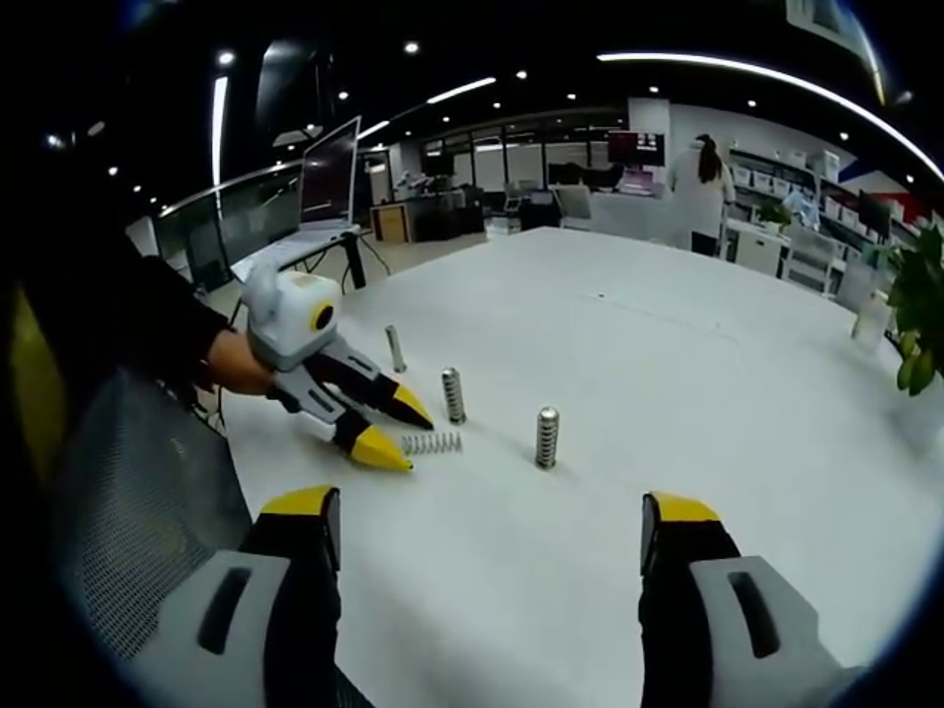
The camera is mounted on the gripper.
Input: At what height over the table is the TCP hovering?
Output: The tips are 0.088 m up.
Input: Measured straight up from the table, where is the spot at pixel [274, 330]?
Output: Its height is 0.134 m.
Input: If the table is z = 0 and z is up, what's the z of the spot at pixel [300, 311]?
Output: It's 0.142 m up.
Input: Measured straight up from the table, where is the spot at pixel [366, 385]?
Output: It's 0.053 m up.
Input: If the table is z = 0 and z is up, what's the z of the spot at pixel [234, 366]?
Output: Its height is 0.106 m.
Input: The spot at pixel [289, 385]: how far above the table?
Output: It's 0.087 m up.
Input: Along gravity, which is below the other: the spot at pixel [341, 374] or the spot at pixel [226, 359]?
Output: It's the spot at pixel [341, 374].
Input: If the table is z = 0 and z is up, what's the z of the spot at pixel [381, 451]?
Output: Its height is 0.029 m.
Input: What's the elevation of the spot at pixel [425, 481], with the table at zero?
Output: It's 0.000 m up.
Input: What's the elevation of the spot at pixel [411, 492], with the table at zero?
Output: Its height is 0.000 m.
